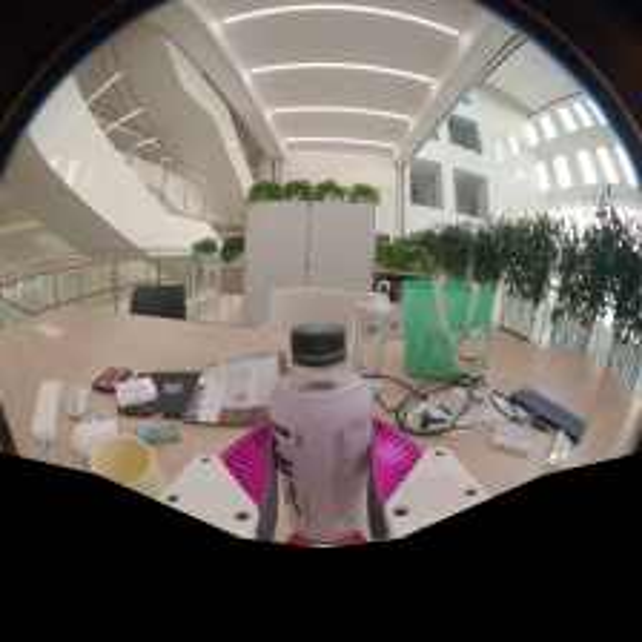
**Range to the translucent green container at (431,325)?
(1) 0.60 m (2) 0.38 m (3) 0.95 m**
1

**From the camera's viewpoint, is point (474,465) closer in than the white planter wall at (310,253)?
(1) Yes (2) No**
1

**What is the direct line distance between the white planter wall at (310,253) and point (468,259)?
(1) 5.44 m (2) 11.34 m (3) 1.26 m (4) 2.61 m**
4

